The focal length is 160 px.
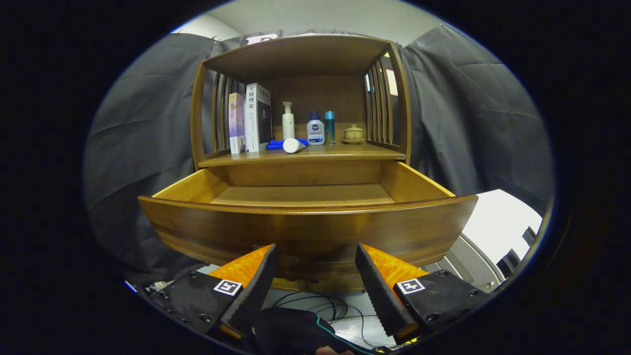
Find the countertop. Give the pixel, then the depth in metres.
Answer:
(345, 153), 0.343 metres

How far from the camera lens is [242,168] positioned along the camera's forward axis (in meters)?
0.449

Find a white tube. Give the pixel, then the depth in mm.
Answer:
[293, 145], 354 mm

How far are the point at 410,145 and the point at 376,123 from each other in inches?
10.33

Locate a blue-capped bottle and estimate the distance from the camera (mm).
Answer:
[315, 129], 534 mm

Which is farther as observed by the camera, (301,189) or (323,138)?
(323,138)

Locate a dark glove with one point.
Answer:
[296,331]

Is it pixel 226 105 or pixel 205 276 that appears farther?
pixel 226 105

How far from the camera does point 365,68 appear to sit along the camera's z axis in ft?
1.507

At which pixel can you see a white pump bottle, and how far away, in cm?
(287, 121), 53.1 cm

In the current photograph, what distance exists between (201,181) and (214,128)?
0.208m

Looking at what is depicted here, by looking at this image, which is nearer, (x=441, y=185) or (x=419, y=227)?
(x=419, y=227)

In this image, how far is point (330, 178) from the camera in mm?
459

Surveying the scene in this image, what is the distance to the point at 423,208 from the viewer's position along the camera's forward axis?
0.132 meters

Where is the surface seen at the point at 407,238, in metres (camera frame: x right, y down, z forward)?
(0.097, 0.068, 0.147)

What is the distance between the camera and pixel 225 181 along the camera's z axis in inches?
17.75

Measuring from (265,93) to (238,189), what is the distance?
40.8 centimetres

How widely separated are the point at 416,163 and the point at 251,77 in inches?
46.48

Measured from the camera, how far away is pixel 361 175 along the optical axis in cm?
45.1

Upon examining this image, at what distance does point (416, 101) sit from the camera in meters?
0.849

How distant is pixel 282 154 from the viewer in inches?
14.59

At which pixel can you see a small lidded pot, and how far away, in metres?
[353,133], 0.547 metres

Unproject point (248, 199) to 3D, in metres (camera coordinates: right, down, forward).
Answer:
(-0.183, 0.046, 0.392)
